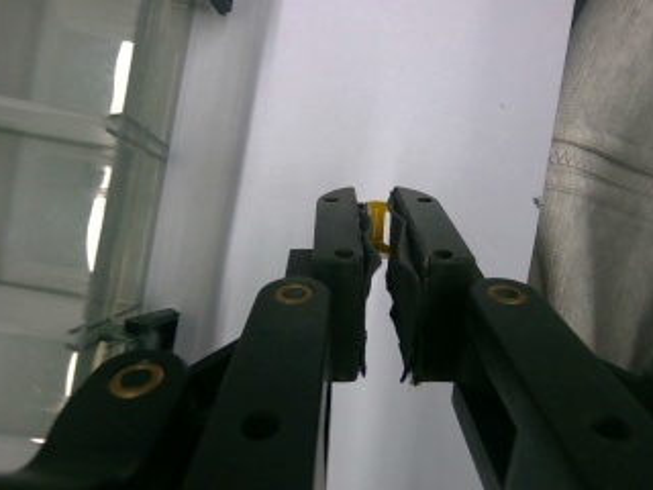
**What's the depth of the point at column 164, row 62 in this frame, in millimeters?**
That's 138mm.

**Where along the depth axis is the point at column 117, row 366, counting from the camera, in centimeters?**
6.3cm or so.

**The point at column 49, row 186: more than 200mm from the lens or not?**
No

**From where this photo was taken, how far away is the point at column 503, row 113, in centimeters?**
Estimated at 14.5cm.

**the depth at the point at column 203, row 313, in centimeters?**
The camera is 14.3cm from the point at column 203, row 313.

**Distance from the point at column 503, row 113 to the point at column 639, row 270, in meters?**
Best guess: 0.106m.

